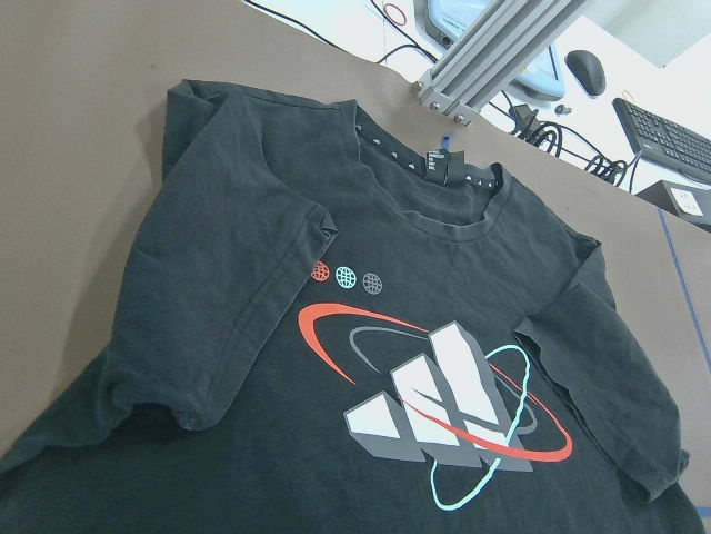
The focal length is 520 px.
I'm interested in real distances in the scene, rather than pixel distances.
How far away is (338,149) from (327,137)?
0.01 m

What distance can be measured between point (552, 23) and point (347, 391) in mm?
362

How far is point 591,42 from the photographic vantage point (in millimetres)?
1200

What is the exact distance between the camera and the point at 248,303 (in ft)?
1.09

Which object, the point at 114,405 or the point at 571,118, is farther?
the point at 571,118

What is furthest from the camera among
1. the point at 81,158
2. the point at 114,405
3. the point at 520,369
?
the point at 520,369

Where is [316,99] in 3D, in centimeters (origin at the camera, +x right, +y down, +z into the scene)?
(-3.6, -15.3, 46.4)

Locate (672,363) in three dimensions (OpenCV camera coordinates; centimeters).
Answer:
(35.8, 10.5, 58.3)

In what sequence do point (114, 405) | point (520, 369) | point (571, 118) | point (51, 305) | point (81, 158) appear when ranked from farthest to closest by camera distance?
1. point (571, 118)
2. point (520, 369)
3. point (81, 158)
4. point (51, 305)
5. point (114, 405)

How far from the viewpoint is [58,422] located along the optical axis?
0.26 metres

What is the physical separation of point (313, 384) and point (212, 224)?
123 mm

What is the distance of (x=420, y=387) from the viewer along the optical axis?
38.5cm

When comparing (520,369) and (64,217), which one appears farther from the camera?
(520,369)

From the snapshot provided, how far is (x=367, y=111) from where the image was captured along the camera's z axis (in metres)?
0.49

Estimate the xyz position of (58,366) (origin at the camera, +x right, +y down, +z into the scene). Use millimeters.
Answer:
(-156, 51, 271)

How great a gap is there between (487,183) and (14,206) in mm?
403

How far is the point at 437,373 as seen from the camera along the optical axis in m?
0.40

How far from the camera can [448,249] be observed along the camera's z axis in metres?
0.46

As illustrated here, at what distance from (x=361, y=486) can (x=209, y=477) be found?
9.8cm

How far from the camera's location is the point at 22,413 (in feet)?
0.83

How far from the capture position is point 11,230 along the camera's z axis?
11.27 inches

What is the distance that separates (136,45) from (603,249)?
1.738 feet

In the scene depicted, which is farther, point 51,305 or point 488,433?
point 488,433
